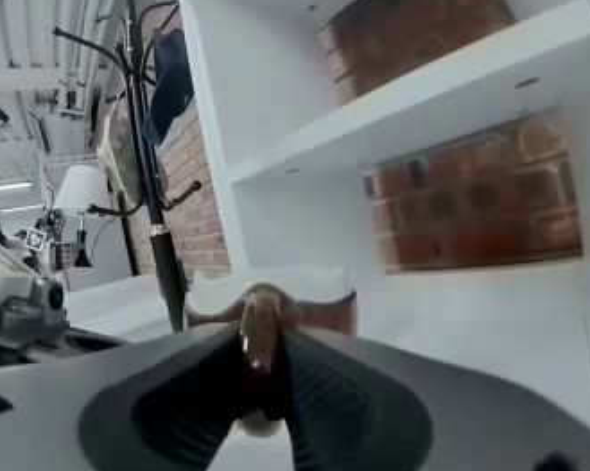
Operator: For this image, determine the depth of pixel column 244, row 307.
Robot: 4.6 in
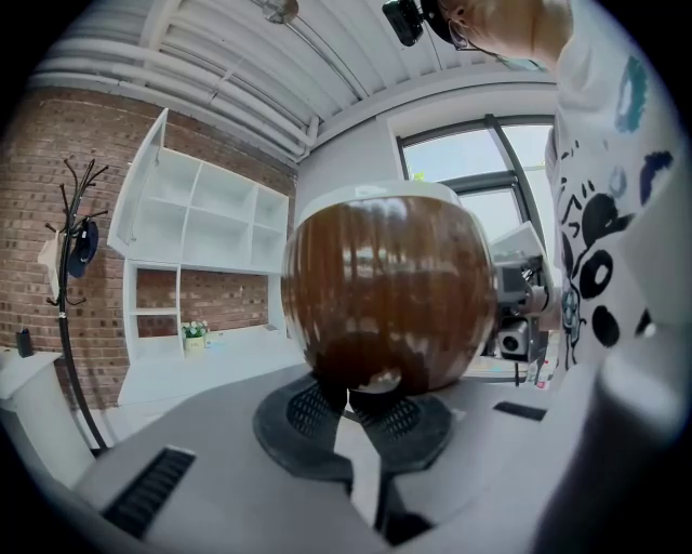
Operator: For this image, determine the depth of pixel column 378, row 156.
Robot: 47.8 in
